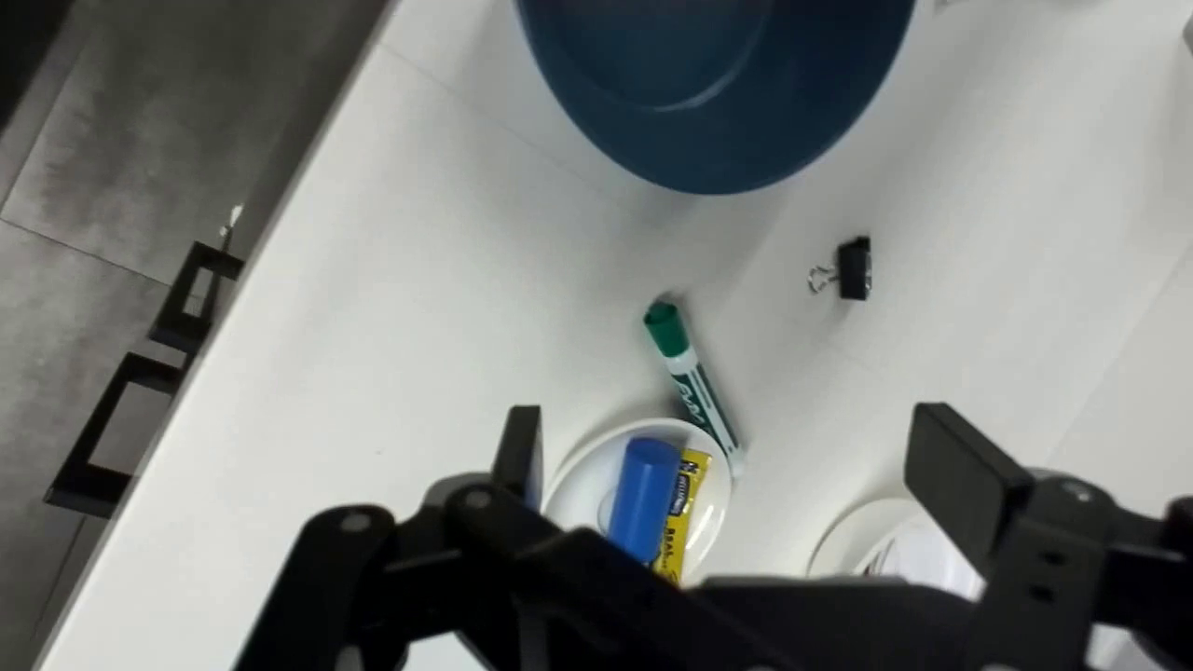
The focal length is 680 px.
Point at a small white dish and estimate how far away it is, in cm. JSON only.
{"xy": [582, 485], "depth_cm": 36.8}
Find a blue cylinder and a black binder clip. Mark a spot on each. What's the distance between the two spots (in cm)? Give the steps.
Blue cylinder: at (643, 498), depth: about 35.1 cm
Black binder clip: at (853, 269), depth: about 38.5 cm
Offset in the image plane: about 17.1 cm
Depth offset = 38.5 - 35.1 = 3.4 cm
Straight-line distance = sqrt(offset in the image plane^2 + depth offset^2) = sqrt(17.1^2 + 3.4^2) = 17.4 cm
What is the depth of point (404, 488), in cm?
33.0
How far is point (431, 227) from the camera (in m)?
0.293
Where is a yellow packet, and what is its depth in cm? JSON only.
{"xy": [685, 502], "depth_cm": 38.7}
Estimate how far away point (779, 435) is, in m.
0.423
